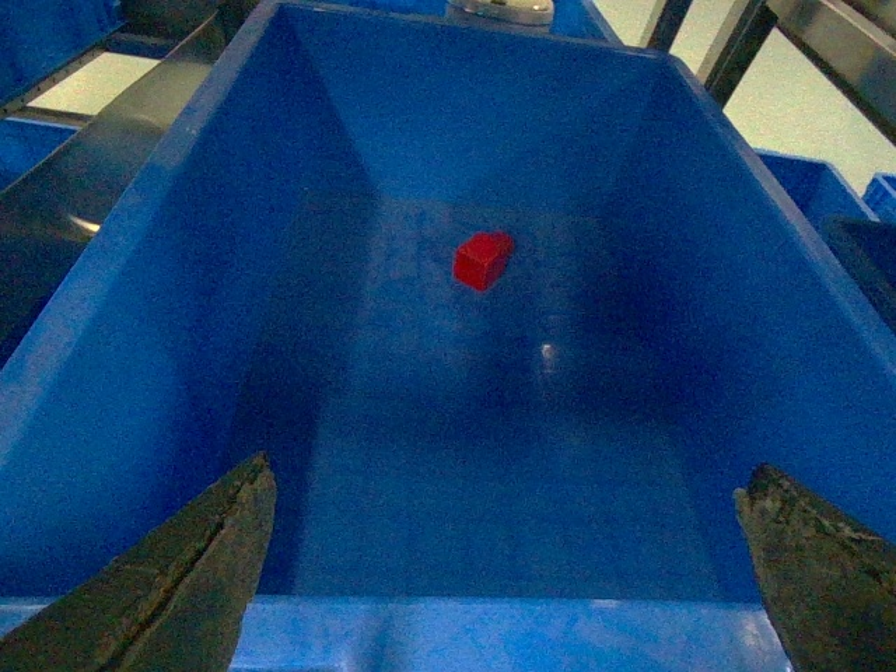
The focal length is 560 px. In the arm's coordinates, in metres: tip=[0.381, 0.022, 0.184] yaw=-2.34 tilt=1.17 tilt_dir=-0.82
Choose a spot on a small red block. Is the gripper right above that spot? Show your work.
Small red block: pixel (483, 261)
Going straight down, the gripper lands at: (417, 659)
Error right in the picture: about 0.037 m
Error up in the picture: about 0.303 m
Picture right, in the arm's axes = (cos(yaw), sin(yaw)) = (cos(-2.34), sin(-2.34)) = (-0.696, -0.718)
Picture up, in the arm's axes = (-sin(yaw), cos(yaw)) = (0.718, -0.696)
Move = error right * picture right + error up * picture up = 0.037 * (-0.696, -0.718) + 0.303 * (0.718, -0.696) = (0.192, -0.237) m
New position = tip + move = (0.381, 0.022) + (0.192, -0.237) = (0.573, -0.215) m
Distance to move = sqrt(0.192^2 + (-0.237)^2) = 0.305 m
Lined up (within 0.02 m)? 0.305 >= 0.02, so no
